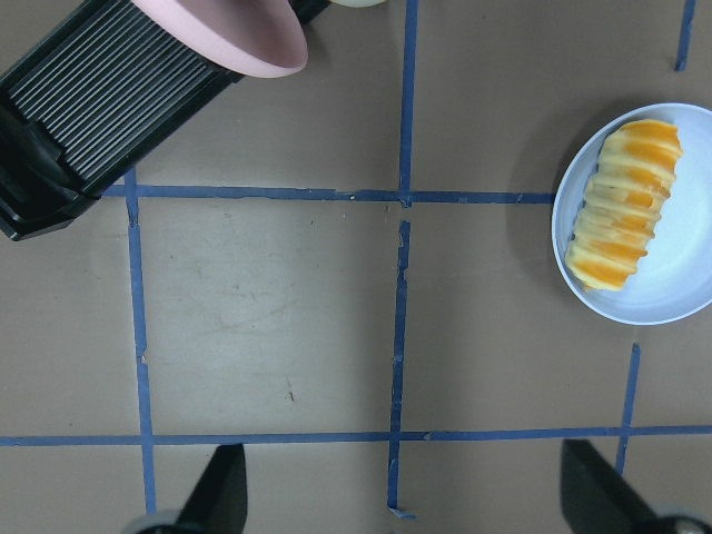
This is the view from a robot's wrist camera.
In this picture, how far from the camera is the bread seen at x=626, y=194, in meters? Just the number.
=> 0.437
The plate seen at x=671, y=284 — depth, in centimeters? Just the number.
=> 50.0
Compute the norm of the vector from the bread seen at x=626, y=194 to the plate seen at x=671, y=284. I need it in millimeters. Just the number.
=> 126
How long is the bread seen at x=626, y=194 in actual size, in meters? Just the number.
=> 0.153
